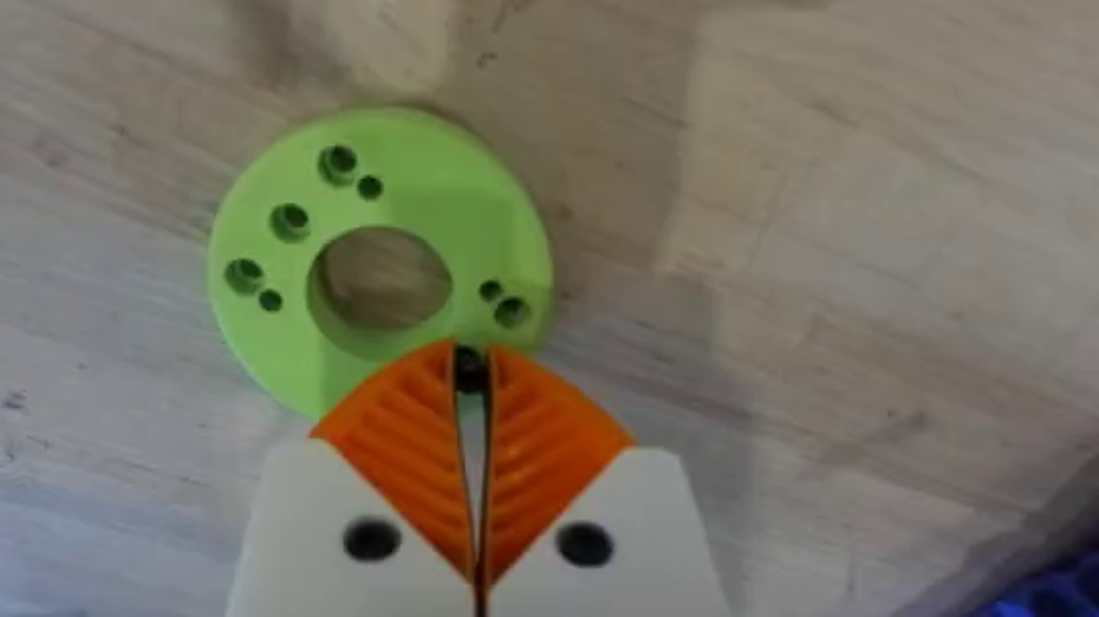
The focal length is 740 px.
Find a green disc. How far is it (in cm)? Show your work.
Location: (378, 169)
Edges: (211, 301), (529, 201)
Size in the image = √((529 − 211)² + (301 − 201)²) = 333 px
Physical size ≈ 8.4 cm
Distance from the camera = focal length × physical size / size in the image = 740 × 8.4 / 333 = 18.7 cm
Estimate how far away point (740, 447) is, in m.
0.238
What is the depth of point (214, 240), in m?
0.183
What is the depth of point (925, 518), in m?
0.252
